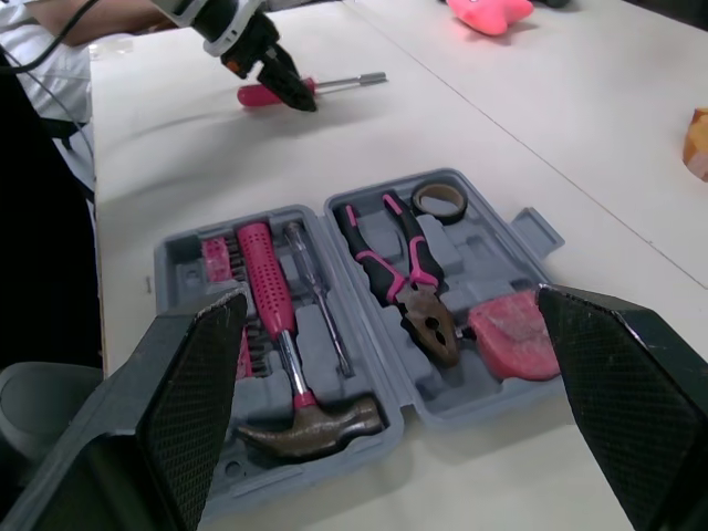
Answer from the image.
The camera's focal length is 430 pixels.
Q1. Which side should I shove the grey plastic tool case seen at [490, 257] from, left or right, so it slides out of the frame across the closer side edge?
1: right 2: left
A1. 2

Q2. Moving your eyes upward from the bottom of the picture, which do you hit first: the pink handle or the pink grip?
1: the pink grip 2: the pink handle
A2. 1

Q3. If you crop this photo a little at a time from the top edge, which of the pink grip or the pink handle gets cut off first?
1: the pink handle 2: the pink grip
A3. 1

